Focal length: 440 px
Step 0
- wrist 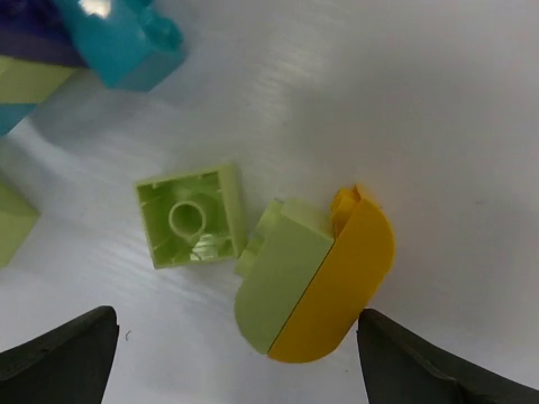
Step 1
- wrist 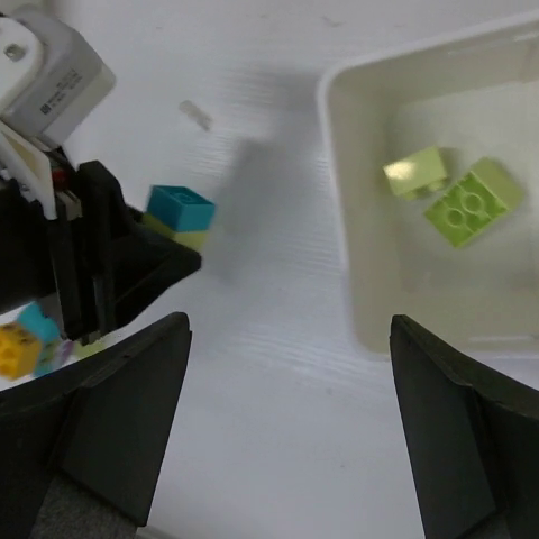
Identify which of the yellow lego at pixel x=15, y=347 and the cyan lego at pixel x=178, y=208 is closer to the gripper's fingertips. The cyan lego
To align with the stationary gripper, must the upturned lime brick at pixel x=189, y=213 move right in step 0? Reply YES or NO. YES
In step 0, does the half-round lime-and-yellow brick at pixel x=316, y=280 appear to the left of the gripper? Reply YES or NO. NO
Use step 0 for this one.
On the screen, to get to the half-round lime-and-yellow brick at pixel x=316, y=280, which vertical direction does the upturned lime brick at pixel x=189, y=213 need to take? Down
